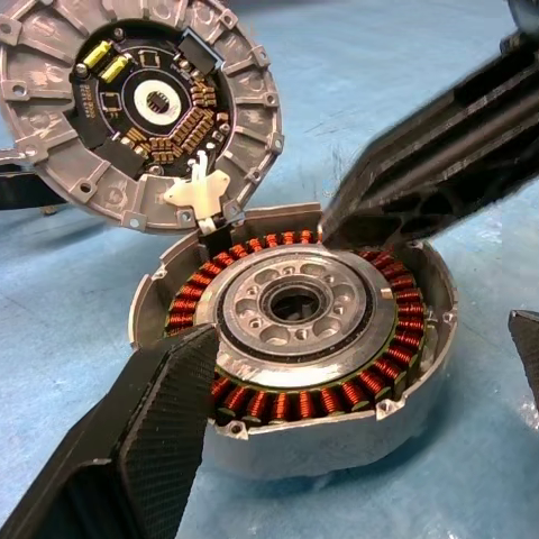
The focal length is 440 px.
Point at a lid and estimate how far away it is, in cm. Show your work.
Pixel: (121, 92)
Edges: (3, 116), (280, 116)
Apparent size = 280 - 3 = 277 px
Actual size ≈ 9.2 cm
Distance from the camera = focal length × actual size / apparent size = 440 × 9.2 / 277 = 14.6 cm
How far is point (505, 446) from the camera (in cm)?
13.7
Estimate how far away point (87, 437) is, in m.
0.063
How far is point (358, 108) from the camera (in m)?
0.335
